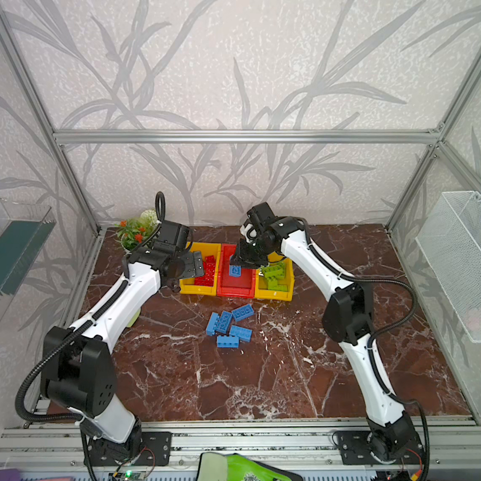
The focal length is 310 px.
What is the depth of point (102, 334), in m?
0.463
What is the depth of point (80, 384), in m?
0.445
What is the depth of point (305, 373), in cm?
87.1
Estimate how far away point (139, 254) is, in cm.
61.8
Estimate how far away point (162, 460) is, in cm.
73.2
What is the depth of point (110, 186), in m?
1.127
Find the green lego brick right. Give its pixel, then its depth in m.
(274, 285), 1.028 m
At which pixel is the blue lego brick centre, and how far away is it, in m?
(244, 334), 0.932 m
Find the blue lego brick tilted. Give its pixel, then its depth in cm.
(221, 324), 94.4 cm
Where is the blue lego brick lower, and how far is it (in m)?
(227, 341), 0.906 m
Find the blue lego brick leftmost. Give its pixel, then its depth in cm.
(214, 316), 95.2 cm
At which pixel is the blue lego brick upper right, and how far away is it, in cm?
(241, 313), 96.6 cm
